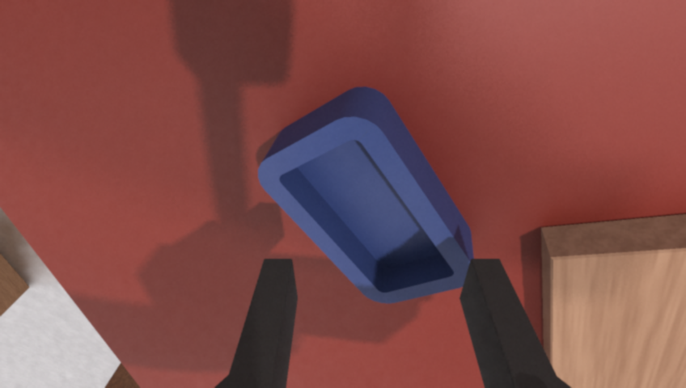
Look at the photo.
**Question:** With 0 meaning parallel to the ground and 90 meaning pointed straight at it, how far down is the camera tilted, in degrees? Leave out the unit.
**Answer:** 49

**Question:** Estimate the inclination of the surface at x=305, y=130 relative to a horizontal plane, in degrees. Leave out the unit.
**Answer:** 90

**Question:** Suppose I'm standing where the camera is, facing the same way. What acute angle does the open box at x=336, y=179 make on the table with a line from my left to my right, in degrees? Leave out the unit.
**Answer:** 55

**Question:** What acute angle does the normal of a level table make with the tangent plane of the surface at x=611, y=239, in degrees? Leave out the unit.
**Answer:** 0

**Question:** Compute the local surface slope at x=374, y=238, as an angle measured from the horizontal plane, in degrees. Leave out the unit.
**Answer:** 0

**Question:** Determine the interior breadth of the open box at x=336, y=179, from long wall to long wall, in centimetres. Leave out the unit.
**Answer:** 4

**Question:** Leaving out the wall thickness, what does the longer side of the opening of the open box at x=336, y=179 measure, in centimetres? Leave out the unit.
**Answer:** 7

